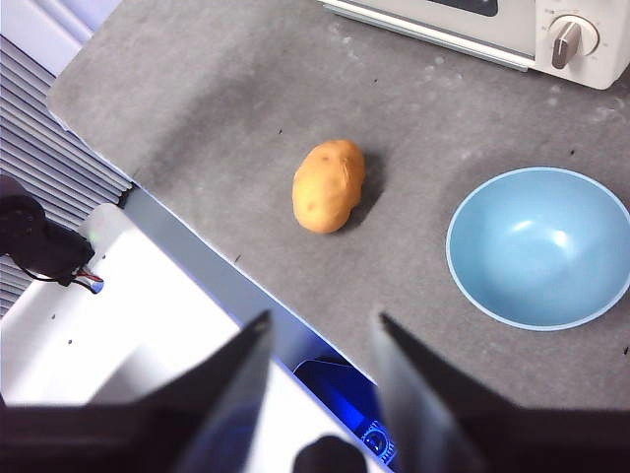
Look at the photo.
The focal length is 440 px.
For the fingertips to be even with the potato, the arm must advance 27 centimeters.
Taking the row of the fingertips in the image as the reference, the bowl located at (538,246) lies above it.
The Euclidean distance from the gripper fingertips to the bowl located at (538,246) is 29 centimeters.
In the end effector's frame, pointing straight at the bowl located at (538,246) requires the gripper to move down.
